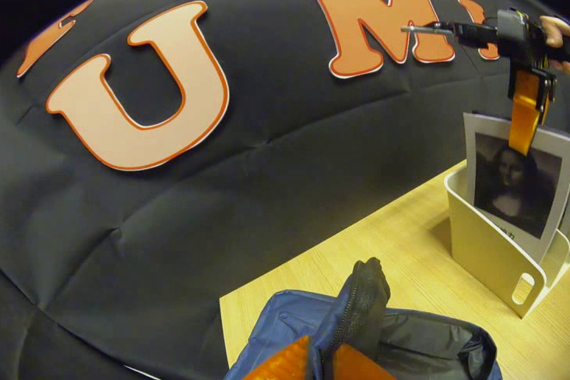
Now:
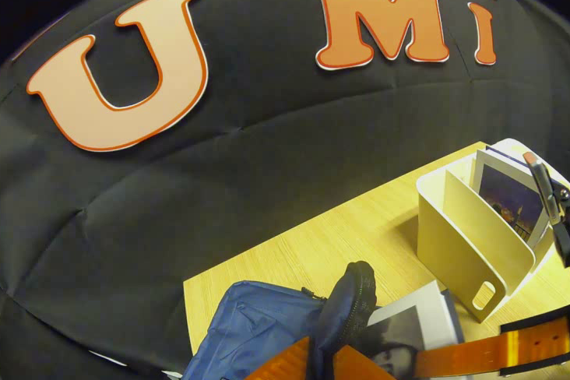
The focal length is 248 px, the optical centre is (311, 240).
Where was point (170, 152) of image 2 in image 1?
[199, 168]
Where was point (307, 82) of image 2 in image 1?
[324, 91]
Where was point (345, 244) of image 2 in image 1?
[379, 251]
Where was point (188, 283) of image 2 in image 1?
[225, 298]
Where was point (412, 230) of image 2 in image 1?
[445, 231]
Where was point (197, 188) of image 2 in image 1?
[229, 202]
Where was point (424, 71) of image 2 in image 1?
[434, 72]
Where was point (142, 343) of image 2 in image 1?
[178, 358]
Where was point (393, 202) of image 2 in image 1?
[424, 207]
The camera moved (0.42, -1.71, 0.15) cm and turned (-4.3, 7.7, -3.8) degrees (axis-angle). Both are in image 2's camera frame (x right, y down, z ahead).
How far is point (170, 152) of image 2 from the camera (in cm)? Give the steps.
Match in image 1: (199, 168)
Lens distortion: too large to triangulate
Estimated depth ≈ 36.0 cm
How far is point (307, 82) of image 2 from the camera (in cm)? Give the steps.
Match in image 1: (324, 91)
Lens distortion: too large to triangulate
Estimated depth ≈ 34.9 cm
